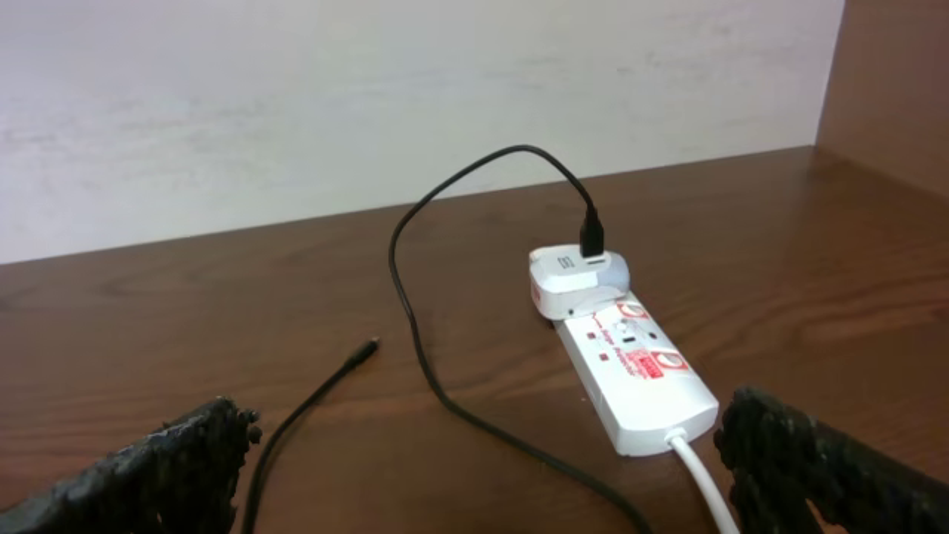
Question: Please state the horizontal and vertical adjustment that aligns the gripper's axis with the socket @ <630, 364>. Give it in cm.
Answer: Right: 10.2 centimeters / down: 11.5 centimeters.

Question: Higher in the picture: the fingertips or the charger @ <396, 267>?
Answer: The charger @ <396, 267>.

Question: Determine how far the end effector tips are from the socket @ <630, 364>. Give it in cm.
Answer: Around 23.9 centimeters.

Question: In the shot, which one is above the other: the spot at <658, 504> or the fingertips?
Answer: The fingertips.

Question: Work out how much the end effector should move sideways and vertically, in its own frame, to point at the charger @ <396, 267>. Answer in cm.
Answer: Left: 7.8 centimeters / down: 13.6 centimeters.

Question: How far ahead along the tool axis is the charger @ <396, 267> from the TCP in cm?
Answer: Around 37.5 centimeters.

